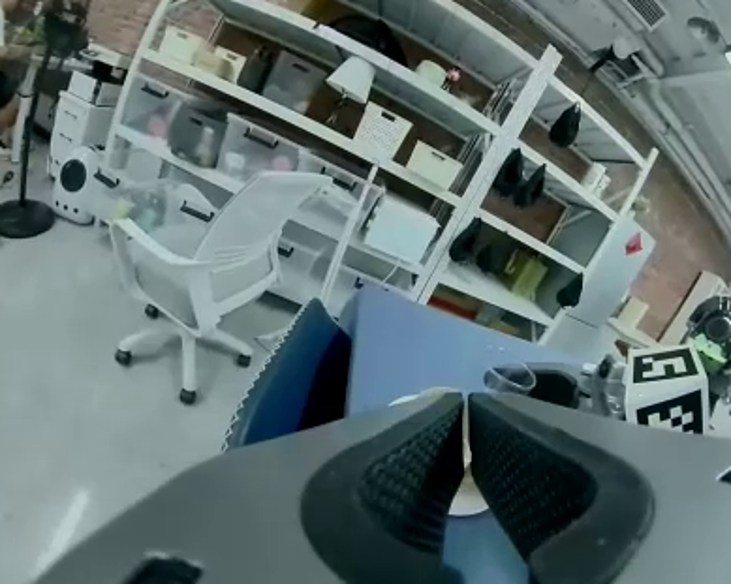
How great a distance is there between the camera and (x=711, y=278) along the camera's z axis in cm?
178.2

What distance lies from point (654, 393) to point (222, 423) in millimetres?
1278

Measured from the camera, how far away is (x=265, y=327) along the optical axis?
59.64 inches

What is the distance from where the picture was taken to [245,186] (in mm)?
667

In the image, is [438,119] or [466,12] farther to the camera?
[438,119]

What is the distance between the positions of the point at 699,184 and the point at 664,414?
341.3 centimetres

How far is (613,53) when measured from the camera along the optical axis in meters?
0.867

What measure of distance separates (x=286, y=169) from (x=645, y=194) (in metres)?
2.954

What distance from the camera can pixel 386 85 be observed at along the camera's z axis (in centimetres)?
143.1

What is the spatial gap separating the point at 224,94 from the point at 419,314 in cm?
191.6

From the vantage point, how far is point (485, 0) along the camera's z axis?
4.033ft

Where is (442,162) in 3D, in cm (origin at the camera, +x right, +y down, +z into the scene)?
(32.5, -58.9, 117.1)

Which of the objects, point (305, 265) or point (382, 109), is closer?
point (382, 109)

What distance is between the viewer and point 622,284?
148.0cm

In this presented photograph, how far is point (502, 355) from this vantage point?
550mm

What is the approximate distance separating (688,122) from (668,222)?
1.065m

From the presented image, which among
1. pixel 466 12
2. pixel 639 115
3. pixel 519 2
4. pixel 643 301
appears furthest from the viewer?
pixel 643 301

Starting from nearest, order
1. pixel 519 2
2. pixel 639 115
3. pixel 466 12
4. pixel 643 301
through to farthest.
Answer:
pixel 466 12 → pixel 519 2 → pixel 639 115 → pixel 643 301

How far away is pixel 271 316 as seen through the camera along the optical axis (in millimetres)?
1604

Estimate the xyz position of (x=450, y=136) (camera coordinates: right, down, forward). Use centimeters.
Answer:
(52.1, -105.5, 168.0)

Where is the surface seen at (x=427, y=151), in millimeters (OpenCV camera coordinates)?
(252, -635, 1165)

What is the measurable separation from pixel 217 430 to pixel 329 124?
53.33 inches

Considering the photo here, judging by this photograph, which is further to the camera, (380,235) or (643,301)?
(643,301)
